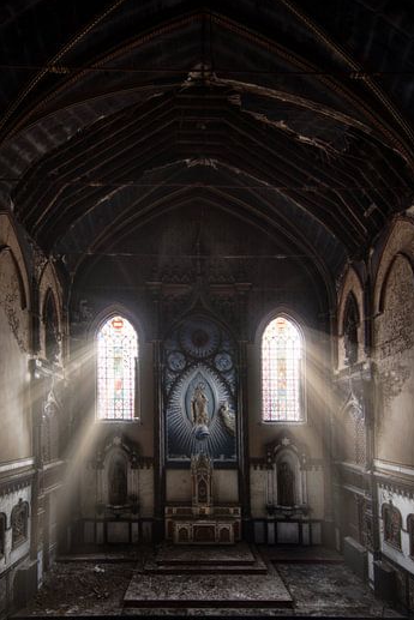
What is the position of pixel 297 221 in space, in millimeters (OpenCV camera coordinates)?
(2631, -2598, 19997)

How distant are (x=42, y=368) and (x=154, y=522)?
20.6 ft

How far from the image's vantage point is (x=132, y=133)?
15.6m

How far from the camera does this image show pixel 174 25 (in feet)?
39.2

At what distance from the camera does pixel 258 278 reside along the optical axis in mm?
21205

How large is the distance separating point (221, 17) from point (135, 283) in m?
10.4

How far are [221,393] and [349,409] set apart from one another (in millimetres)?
4135

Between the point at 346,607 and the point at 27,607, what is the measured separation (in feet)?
21.8

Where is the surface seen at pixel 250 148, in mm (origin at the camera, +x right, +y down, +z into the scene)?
(1065, -3995, 16815)

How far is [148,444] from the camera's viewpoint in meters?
20.5

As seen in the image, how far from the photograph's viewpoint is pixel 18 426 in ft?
49.2

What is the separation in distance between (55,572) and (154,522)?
12.3 ft

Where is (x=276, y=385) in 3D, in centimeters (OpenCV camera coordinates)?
(214, 232, 2113)

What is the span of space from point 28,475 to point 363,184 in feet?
32.8

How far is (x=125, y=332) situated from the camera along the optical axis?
69.5ft

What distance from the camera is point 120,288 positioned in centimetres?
2100

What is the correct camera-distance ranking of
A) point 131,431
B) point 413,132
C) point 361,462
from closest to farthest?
1. point 413,132
2. point 361,462
3. point 131,431

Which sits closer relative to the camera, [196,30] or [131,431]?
[196,30]

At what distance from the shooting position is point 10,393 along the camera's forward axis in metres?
14.3

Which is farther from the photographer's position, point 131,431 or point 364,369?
point 131,431

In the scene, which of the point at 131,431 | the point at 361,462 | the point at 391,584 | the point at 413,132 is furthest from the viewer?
the point at 131,431

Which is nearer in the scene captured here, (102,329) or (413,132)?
(413,132)

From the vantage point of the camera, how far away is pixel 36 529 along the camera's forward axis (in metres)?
16.1
